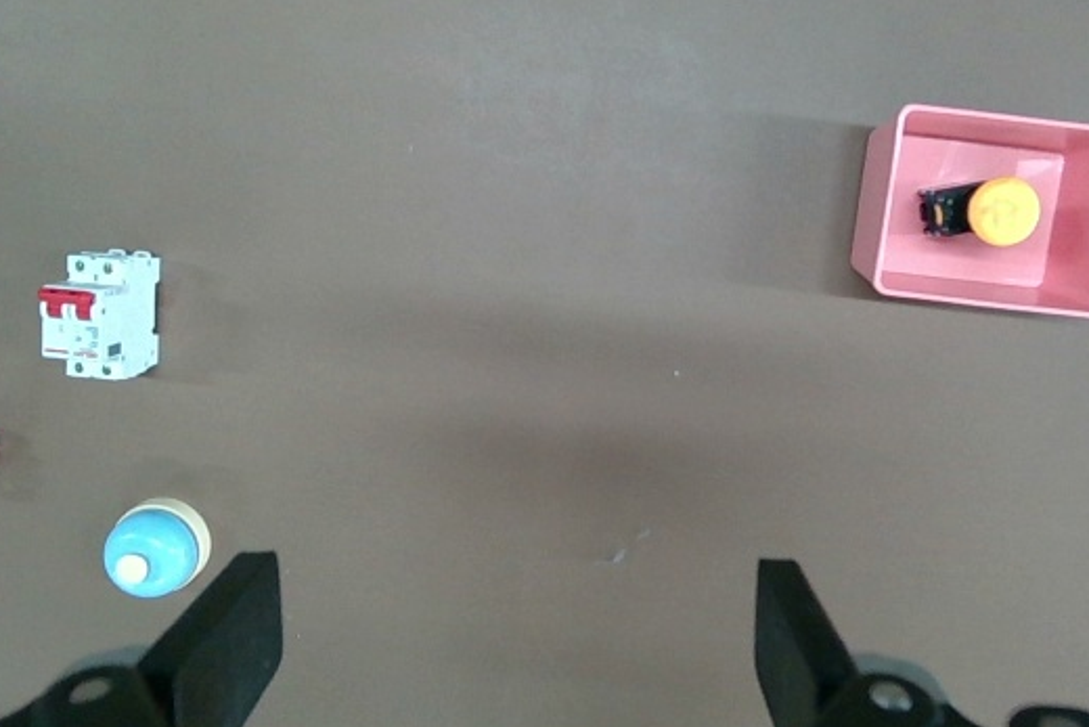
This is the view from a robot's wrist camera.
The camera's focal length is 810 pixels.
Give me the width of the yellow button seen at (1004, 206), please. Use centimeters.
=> Something like 4.1 cm.
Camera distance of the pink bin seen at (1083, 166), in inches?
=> Approximately 19.8 in.
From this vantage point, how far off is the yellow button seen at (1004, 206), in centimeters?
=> It's about 44.8 cm away.
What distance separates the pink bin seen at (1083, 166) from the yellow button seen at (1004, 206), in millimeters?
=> Straight line: 101 mm.
